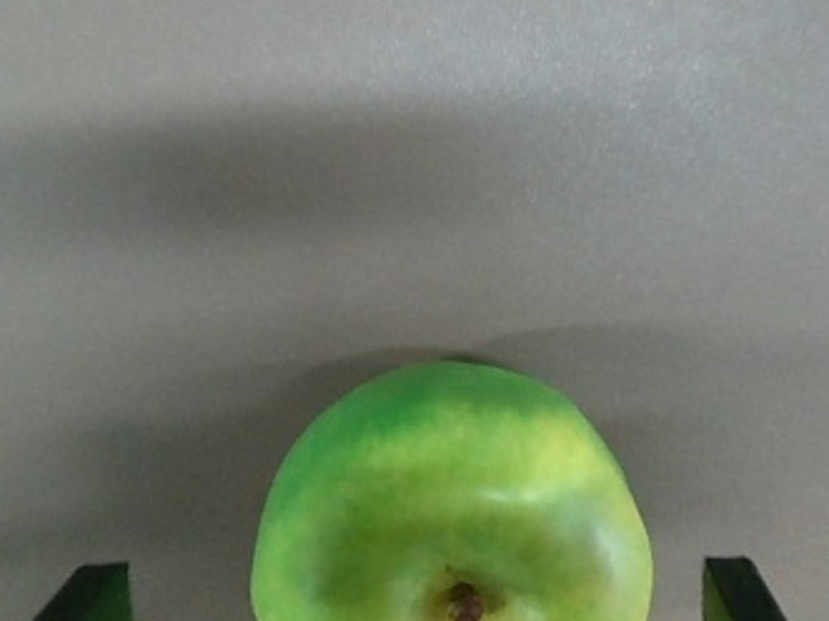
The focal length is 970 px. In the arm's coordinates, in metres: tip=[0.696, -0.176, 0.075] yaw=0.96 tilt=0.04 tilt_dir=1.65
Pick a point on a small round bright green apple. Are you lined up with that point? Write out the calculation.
Small round bright green apple: at (457, 562)
Going straight down, the gripper lands at: (420, 533)
Offset right in the image ~ 0.007 m
Offset up in the image ~ -0.006 m
Image right, in the arm's axes = (cos(yaw), sin(yaw)) = (cos(0.96), sin(0.96)) = (0.574, 0.819)
Image up, in the arm's axes = (-sin(yaw), cos(yaw)) = (-0.819, 0.574)
Move = offset right * image right + offset up * image up = 0.007 * (0.574, 0.819) + (-0.006) * (-0.819, 0.574) = (0.009, 0.002) m
New position = tip + move = (0.696, -0.176) + (0.009, 0.002) = (0.705, -0.174) m
Distance to move = sqrt(0.009**2 + 0.002**2) = 0.009 m
Lined up (within 0.02 m)? 0.009 < 0.02, so yes
